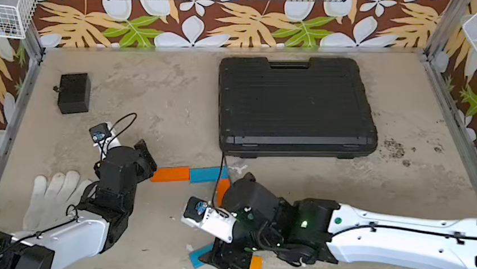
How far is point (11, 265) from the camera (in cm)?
48.4
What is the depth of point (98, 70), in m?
1.19
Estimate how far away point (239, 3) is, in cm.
114.2
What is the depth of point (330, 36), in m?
1.24
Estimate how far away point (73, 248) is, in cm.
56.4
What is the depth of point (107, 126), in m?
0.82
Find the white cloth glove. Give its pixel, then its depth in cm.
(49, 200), 92.7 cm
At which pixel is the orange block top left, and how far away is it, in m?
(169, 174), 0.985 m
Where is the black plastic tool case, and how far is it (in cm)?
(317, 106), 100.8 cm
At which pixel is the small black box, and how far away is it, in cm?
(73, 90), 108.7 cm
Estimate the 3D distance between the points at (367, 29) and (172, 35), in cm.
57.7
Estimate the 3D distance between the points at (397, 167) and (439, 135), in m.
0.16
